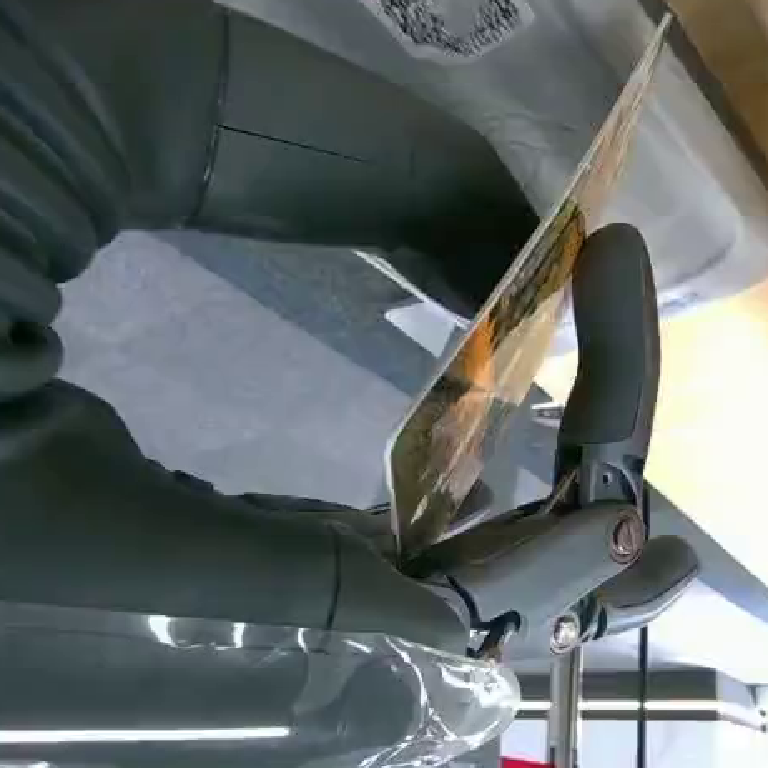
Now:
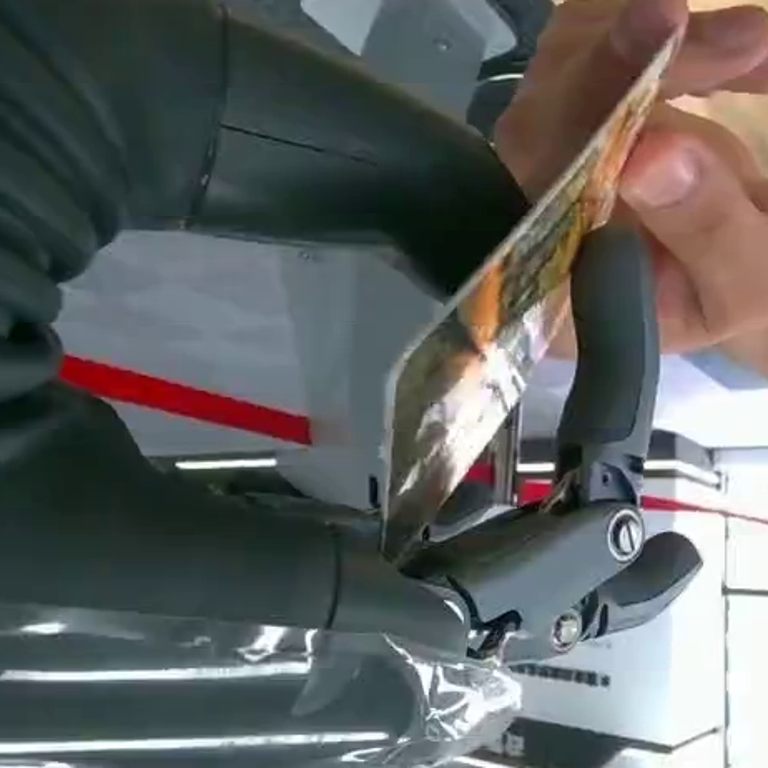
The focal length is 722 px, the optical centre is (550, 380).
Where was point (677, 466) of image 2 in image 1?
[719, 707]
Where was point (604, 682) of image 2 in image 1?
out of view
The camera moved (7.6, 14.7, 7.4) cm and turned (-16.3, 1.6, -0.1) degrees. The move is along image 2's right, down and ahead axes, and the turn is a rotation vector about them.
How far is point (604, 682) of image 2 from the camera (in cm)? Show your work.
Same point in image 1: out of view, so can't triangulate
Depth by eye ≈ 533.5 cm
